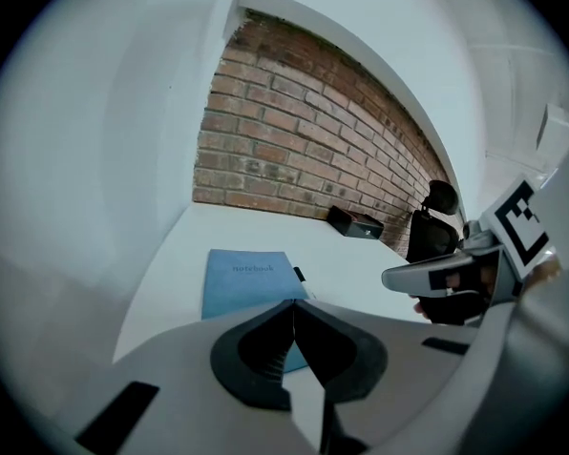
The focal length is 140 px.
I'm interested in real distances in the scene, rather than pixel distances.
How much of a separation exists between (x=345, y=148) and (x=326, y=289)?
544 millimetres

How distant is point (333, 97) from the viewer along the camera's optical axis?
0.411m

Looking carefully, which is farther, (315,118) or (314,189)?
(314,189)

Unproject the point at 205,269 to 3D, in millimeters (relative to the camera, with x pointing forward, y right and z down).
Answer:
(216, -129, 69)

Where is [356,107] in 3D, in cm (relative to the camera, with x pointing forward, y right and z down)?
(44.7, 28.8, -49.2)

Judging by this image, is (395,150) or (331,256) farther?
(395,150)

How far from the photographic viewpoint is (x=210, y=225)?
0.343 meters

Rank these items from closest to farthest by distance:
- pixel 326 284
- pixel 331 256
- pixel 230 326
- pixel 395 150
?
pixel 230 326
pixel 326 284
pixel 331 256
pixel 395 150

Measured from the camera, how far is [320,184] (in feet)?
1.842

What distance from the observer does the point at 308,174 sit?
0.527 meters

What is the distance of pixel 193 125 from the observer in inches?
12.15

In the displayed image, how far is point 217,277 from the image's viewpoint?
200 mm

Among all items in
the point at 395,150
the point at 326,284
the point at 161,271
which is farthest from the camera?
the point at 395,150

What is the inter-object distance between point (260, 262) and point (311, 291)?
4.16 inches

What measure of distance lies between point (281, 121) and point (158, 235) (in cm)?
47.5

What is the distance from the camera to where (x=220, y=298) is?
17.1 centimetres

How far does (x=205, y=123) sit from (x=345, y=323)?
0.533m

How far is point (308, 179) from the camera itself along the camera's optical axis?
0.537 metres

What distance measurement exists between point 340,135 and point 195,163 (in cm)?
53.1

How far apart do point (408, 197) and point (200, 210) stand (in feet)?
3.902

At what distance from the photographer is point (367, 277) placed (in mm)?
320

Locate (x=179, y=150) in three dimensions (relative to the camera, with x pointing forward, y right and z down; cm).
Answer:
(28.5, -25.5, -18.8)

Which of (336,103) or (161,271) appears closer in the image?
(161,271)
